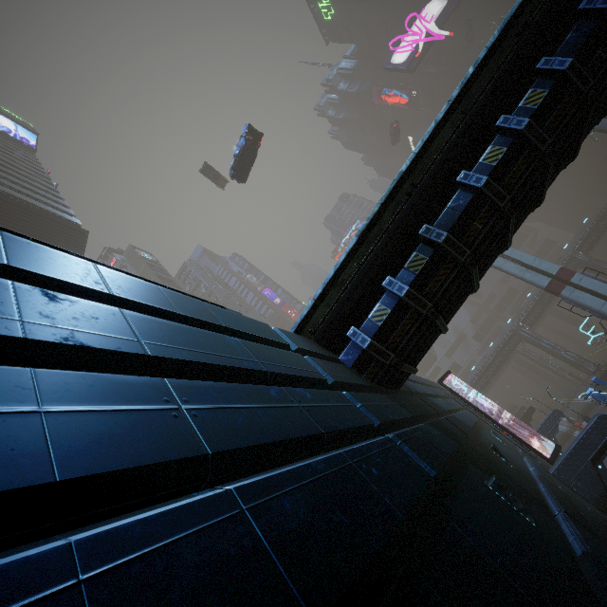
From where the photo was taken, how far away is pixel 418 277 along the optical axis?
6.55 metres

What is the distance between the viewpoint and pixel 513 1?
47312 millimetres

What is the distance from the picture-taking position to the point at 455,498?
424 cm

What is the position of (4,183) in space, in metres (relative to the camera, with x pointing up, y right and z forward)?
(11.74, -29.29, 29.70)

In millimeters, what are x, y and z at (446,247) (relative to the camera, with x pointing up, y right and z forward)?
(1156, 2925, 6219)

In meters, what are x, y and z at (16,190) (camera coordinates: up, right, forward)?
(11.37, -28.79, 30.45)

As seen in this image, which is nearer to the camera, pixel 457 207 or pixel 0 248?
pixel 0 248

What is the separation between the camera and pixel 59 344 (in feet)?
5.98

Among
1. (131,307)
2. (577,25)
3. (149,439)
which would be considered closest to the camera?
(149,439)

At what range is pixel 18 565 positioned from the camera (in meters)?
0.89

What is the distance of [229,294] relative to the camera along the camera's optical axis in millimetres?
76062

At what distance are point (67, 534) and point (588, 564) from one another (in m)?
7.72

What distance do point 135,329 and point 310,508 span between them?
1892 mm

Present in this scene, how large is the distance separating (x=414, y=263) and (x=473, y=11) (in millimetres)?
72170

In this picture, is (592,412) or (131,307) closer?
(131,307)

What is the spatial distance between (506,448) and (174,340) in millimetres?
17363

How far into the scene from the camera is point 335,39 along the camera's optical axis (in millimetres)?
77000

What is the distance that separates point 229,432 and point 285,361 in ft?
7.30

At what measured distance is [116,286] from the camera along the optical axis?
304cm

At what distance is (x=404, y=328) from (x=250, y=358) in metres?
4.08

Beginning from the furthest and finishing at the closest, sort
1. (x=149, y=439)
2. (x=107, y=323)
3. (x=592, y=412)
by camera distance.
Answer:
(x=592, y=412) > (x=107, y=323) > (x=149, y=439)

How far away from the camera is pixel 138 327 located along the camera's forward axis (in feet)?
8.46

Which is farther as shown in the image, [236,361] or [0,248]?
[236,361]
